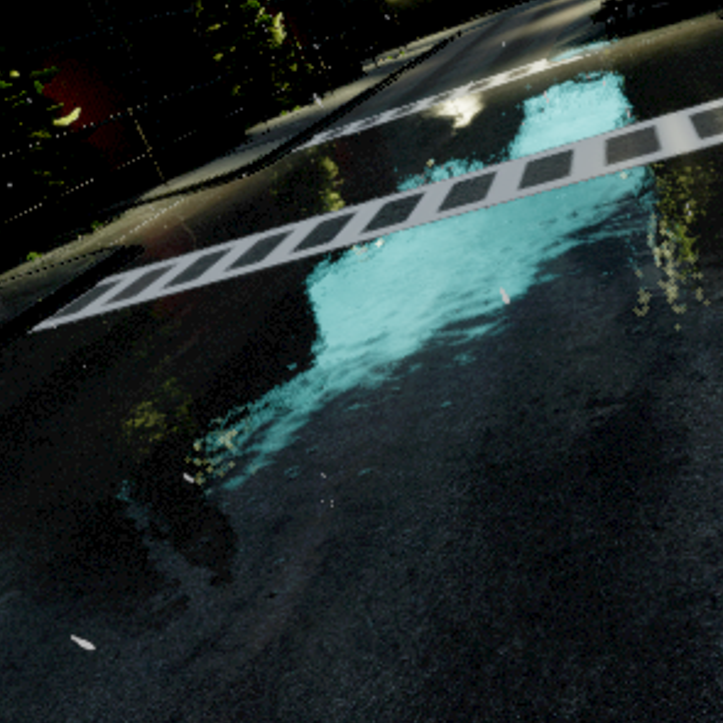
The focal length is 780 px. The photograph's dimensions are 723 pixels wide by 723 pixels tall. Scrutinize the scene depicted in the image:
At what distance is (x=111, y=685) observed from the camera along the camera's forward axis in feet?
16.5

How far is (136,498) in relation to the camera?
733cm

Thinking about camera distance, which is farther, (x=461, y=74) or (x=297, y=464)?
(x=461, y=74)

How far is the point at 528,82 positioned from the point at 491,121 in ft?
17.1

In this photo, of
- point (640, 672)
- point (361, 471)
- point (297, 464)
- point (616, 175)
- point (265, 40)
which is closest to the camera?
point (640, 672)

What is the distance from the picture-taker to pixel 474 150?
1674 centimetres

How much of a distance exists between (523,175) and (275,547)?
30.8ft

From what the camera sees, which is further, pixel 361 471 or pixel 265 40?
pixel 265 40

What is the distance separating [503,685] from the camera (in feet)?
12.6

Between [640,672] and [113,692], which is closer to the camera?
[640,672]

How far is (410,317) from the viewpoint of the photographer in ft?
29.5

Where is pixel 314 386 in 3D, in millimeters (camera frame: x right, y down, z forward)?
(-457, 257, 8201)

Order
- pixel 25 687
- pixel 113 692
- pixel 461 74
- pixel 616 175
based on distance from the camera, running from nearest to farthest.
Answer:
1. pixel 113 692
2. pixel 25 687
3. pixel 616 175
4. pixel 461 74

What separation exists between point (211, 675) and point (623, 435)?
10.2 feet

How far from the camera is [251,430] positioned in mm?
7777

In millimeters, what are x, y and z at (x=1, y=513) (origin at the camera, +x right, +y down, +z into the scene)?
(-3598, 1536, 8171)

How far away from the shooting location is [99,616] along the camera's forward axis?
579 centimetres

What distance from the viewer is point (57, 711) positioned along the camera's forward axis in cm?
499

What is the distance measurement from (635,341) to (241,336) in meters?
5.70

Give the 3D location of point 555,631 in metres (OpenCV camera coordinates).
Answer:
(1.02, 1.41, 4.03)

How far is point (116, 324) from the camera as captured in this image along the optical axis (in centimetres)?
1385

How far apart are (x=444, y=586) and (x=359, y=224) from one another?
1036 centimetres

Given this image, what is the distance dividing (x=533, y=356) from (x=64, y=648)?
4367 mm
